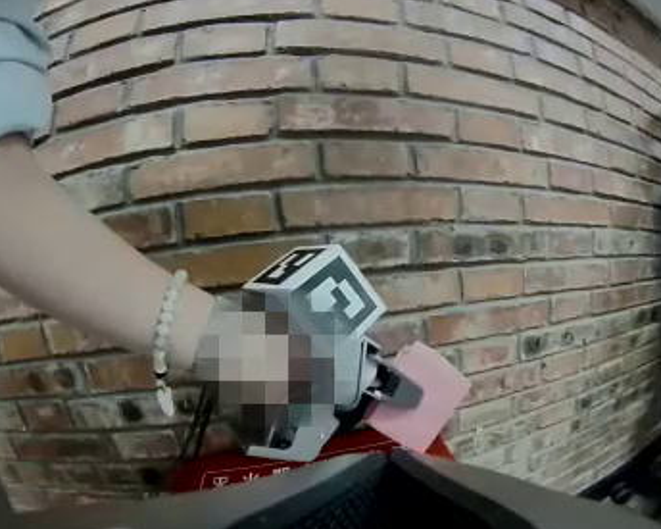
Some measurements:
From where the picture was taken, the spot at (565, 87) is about 16 in away.
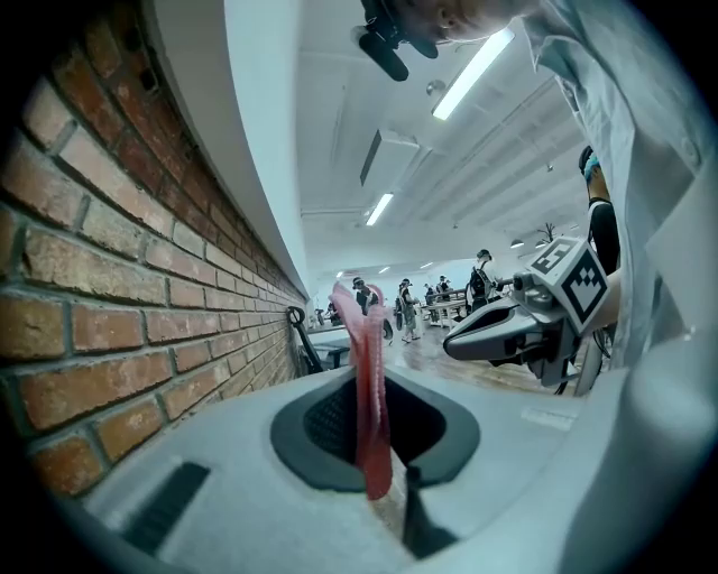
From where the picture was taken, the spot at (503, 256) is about 188 in away.
